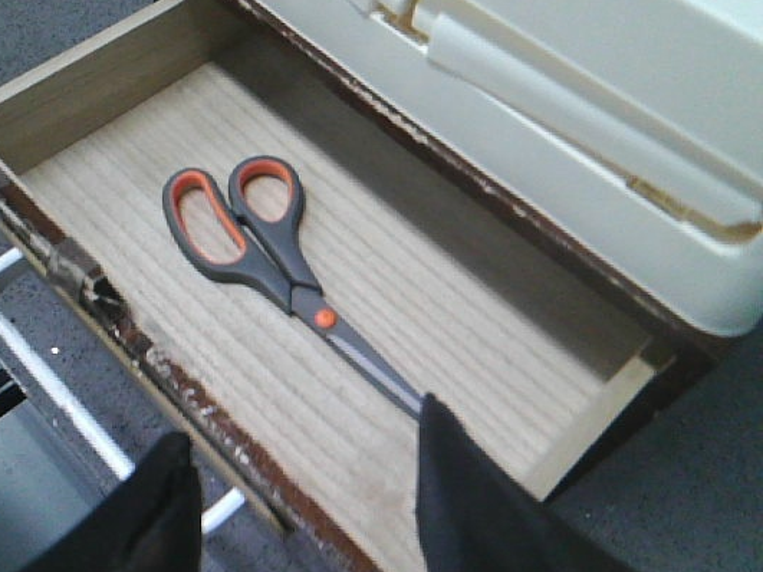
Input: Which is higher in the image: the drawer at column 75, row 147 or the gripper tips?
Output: The drawer at column 75, row 147
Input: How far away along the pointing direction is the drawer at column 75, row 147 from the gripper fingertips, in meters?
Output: 0.310 m
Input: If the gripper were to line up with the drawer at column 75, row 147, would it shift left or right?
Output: Left
